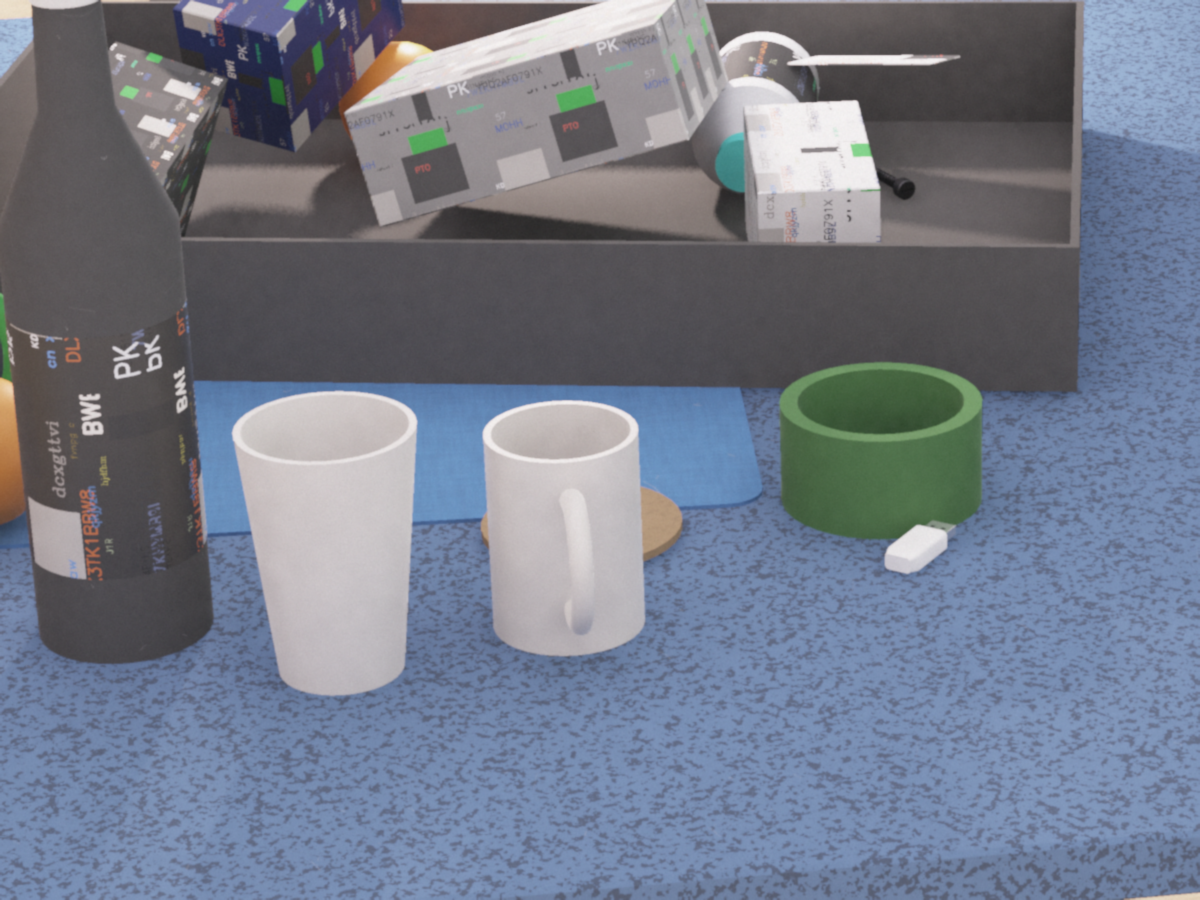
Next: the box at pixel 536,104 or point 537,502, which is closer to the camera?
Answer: It's point 537,502.
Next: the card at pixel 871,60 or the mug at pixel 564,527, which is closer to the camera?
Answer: It's the mug.
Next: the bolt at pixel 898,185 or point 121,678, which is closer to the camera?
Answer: It's point 121,678.
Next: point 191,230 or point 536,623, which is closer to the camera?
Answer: It's point 536,623.
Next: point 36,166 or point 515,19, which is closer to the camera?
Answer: It's point 36,166.
